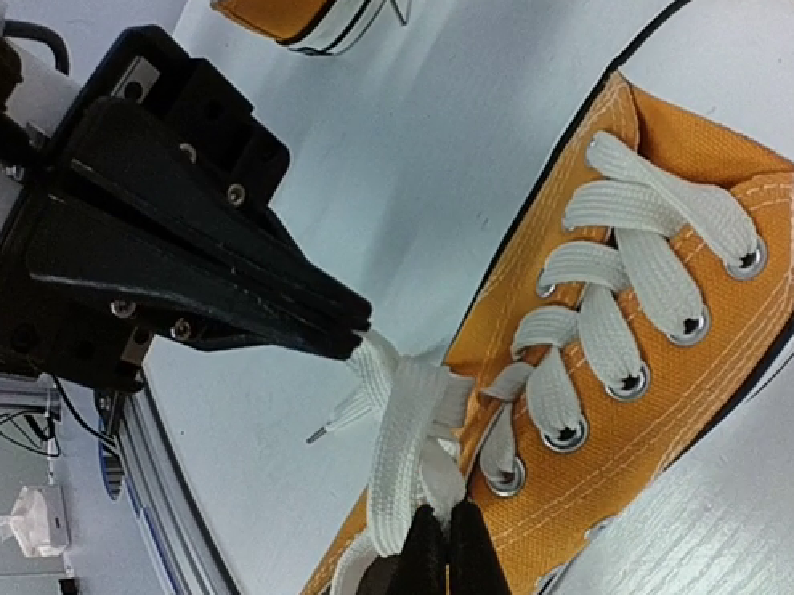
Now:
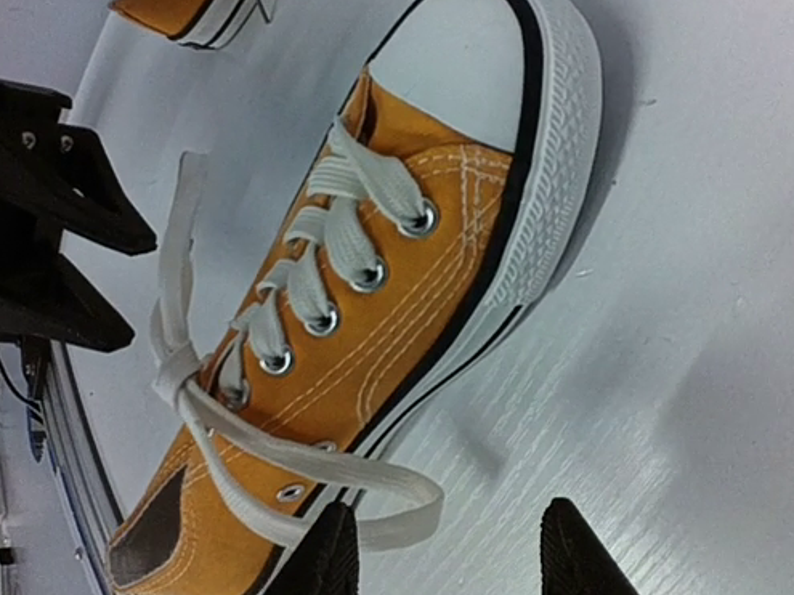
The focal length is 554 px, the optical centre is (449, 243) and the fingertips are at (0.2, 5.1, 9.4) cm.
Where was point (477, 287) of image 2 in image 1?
[787, 329]
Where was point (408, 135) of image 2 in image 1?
[716, 159]
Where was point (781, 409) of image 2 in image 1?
out of view
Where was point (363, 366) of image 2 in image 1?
[672, 430]
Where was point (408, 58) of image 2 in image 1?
[695, 69]
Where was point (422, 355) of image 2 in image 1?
[719, 408]
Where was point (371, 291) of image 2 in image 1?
[690, 342]
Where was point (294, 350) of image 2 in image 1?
[589, 419]
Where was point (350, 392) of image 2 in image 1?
[652, 461]
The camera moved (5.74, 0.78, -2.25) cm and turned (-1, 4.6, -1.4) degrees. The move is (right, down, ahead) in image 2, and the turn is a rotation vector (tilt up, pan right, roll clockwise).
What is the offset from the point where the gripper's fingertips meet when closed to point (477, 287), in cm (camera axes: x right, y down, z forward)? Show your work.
Match in image 1: (787, 329)
Lens distortion: too large to triangulate
Estimated depth ≈ 13.0 cm
Right of the camera = (x − centre x) × depth / focal length = (477 − 449) × 13.0 / 554 = 0.7 cm
Down from the camera = (y − centre y) × depth / focal length = (287 − 243) × 13.0 / 554 = 1.0 cm
Offset = (right, down, depth) − fingertips = (0.7, 1.0, 13.0) − (0.2, 5.1, 9.4) = (0.5, -4.1, 3.6) cm
Would closing now pinch that exact spot? no
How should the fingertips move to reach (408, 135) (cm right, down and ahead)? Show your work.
Match in image 1: (716, 159)
Lens distortion: too large to triangulate
Estimated depth ≈ 13.0 cm
Right of the camera = (x − centre x) × depth / focal length = (408 − 449) × 13.0 / 554 = -1.0 cm
Down from the camera = (y − centre y) × depth / focal length = (135 − 243) × 13.0 / 554 = -2.5 cm
Offset = (right, down, depth) − fingertips = (-1.0, -2.5, 13.0) − (0.2, 5.1, 9.4) = (-1.2, -7.6, 3.6) cm
Would closing now pinch that exact spot? no
